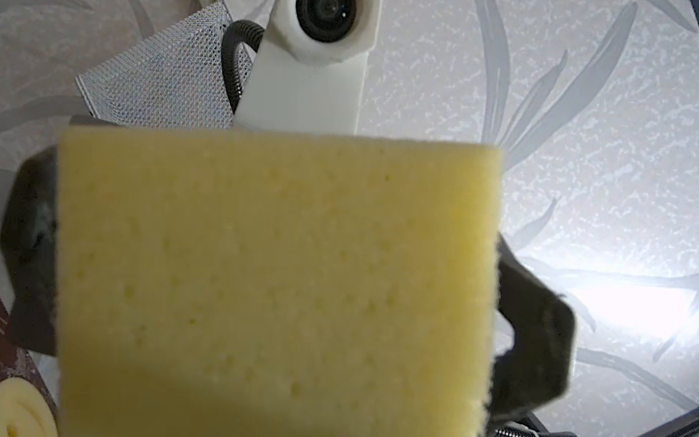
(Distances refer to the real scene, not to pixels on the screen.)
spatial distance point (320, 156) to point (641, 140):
815 mm.
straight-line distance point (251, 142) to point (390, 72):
640 mm.
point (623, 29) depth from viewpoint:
747 mm.
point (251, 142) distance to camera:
68 mm.
